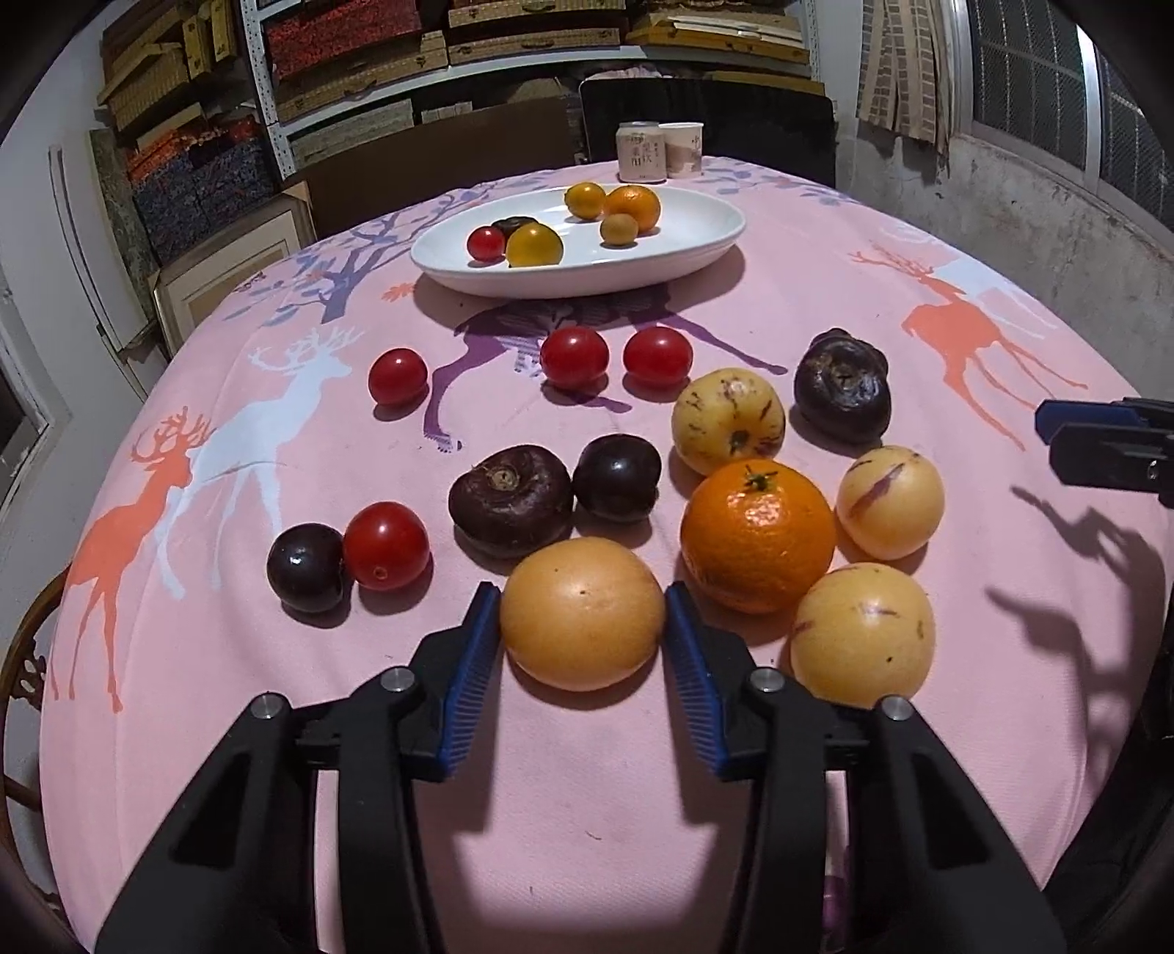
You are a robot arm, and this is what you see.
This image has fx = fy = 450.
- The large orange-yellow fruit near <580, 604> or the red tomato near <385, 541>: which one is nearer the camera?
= large orange-yellow fruit
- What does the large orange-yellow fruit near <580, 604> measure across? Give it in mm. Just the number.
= 42
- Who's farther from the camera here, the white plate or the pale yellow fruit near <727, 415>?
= white plate
